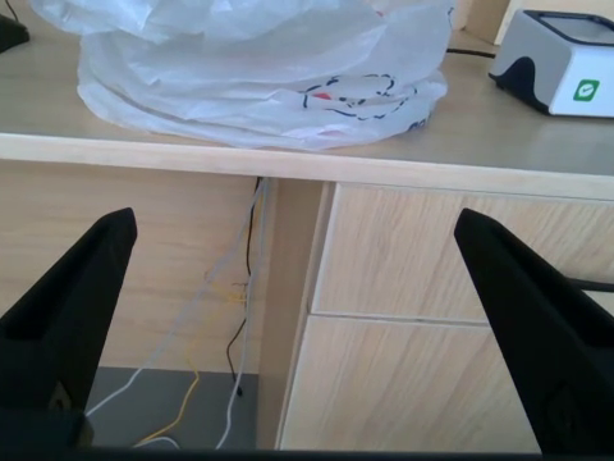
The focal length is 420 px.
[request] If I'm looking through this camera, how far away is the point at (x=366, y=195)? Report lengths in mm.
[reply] roughly 298 mm
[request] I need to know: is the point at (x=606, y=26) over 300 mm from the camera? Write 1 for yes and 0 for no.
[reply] 1
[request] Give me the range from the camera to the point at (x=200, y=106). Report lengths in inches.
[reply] roughly 9.7 in
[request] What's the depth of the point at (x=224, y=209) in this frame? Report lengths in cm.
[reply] roughly 81.8 cm
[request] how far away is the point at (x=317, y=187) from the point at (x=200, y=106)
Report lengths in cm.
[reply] roughly 11.2 cm
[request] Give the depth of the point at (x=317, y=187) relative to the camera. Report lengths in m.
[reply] roughly 0.321 m
